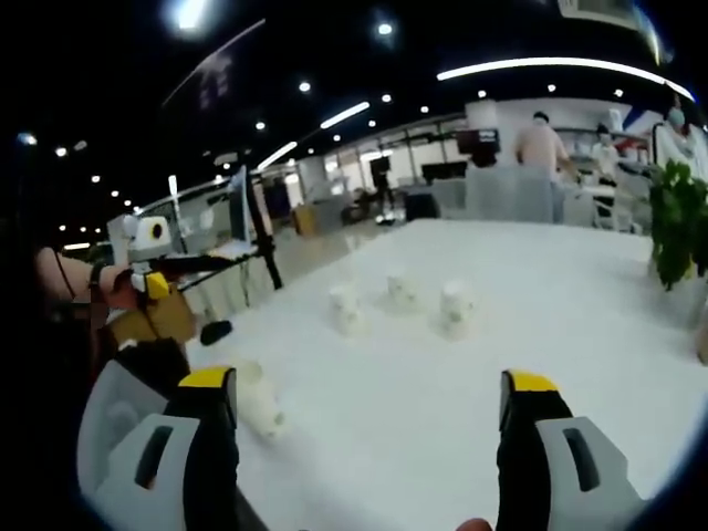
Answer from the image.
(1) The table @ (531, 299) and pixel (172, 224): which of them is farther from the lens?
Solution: pixel (172, 224)
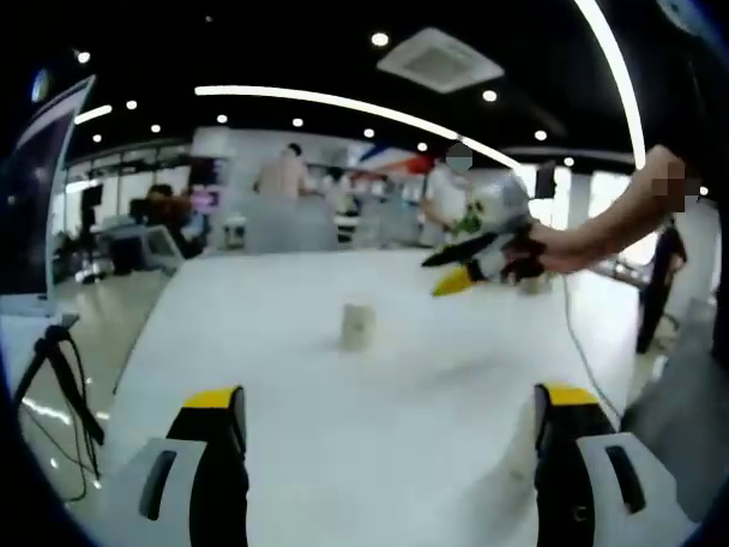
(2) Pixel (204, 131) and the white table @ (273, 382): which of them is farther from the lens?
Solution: pixel (204, 131)
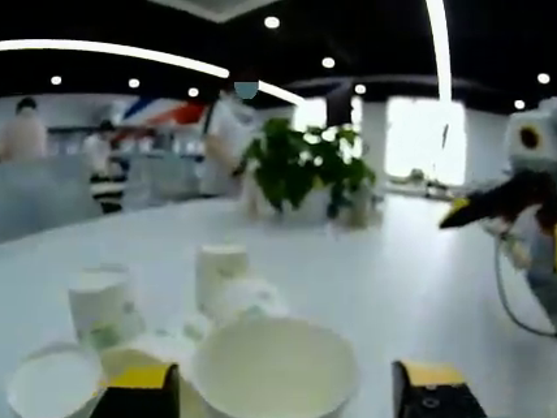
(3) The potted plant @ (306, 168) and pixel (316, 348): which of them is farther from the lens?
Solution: potted plant @ (306, 168)
